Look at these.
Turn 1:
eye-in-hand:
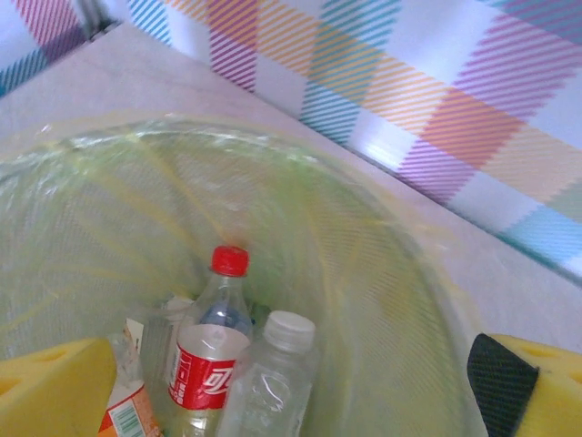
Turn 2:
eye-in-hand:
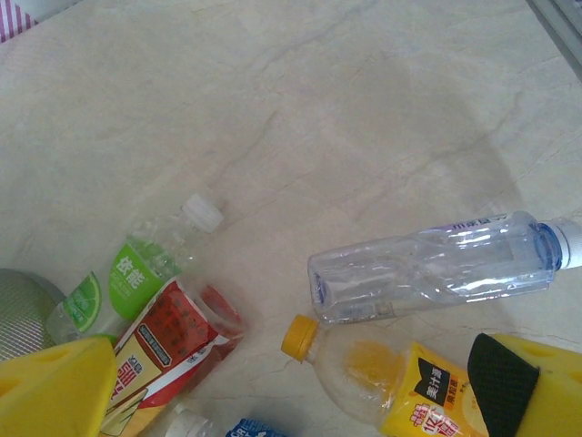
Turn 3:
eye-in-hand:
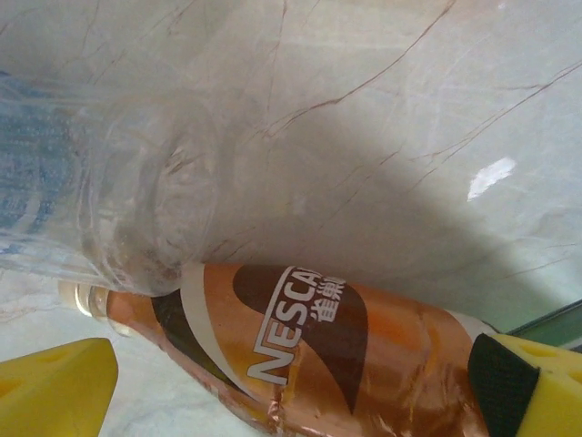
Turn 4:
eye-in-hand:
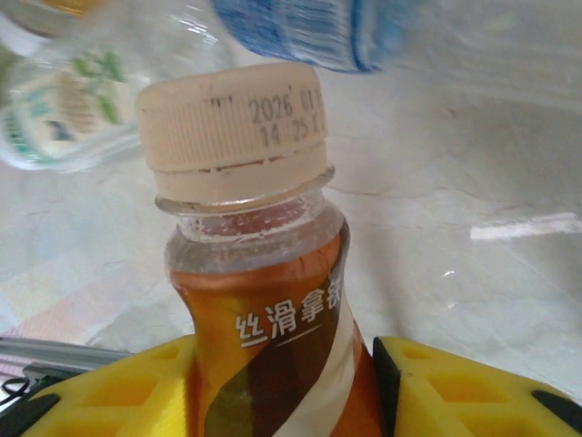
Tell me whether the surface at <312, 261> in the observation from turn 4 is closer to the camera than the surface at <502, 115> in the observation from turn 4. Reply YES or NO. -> YES
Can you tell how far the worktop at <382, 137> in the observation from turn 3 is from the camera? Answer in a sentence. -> The worktop at <382, 137> in the observation from turn 3 sits about 128 mm away.
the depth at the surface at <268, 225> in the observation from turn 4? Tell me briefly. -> About 64 mm from the camera.
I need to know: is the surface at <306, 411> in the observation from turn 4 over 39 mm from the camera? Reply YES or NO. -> YES
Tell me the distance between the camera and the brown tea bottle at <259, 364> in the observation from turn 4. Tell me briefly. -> Close to 64 mm.
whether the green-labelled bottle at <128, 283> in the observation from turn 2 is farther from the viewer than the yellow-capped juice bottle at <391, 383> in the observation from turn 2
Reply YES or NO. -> YES
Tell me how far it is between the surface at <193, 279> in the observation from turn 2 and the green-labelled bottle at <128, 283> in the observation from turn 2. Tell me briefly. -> Straight line: 55 mm.
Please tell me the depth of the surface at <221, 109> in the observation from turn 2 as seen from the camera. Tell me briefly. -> About 350 mm.
